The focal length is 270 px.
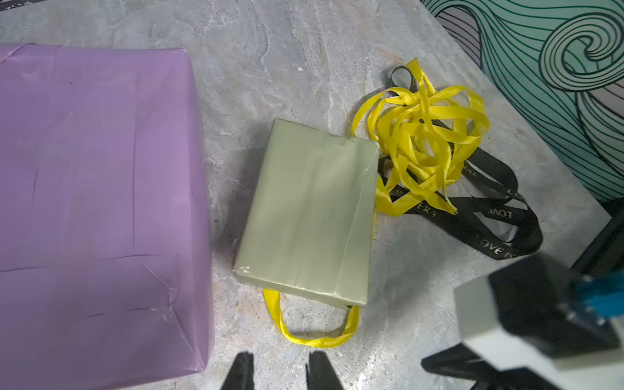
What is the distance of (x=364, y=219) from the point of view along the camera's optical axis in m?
0.296

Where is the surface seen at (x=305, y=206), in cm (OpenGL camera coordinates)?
(-0.9, -1.2, -28.5)

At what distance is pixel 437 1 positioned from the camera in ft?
2.030

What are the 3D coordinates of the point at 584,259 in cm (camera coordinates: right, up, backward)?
(40.3, -9.1, -44.9)

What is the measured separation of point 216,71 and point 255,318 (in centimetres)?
32.0

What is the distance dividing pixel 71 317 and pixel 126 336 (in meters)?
0.033

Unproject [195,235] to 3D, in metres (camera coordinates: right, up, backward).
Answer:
(-0.081, -0.026, -0.174)

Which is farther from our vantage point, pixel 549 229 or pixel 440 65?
pixel 440 65

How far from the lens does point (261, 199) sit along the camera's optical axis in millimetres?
277

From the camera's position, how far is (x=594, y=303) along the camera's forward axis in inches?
5.44

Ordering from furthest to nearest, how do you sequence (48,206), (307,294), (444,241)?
(444,241) → (307,294) → (48,206)

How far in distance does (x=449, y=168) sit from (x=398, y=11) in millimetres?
332

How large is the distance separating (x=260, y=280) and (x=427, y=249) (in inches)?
9.39

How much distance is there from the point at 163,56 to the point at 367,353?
1.138 feet

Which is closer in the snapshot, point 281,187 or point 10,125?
point 10,125

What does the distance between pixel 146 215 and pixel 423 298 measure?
0.328 meters

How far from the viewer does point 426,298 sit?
35.1cm

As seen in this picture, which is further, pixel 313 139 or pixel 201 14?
pixel 201 14

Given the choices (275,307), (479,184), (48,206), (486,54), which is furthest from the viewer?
(486,54)

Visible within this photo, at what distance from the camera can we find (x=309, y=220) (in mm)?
281

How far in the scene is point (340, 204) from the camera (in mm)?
296

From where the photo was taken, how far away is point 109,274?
0.150 m

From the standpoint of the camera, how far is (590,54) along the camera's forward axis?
0.496 meters
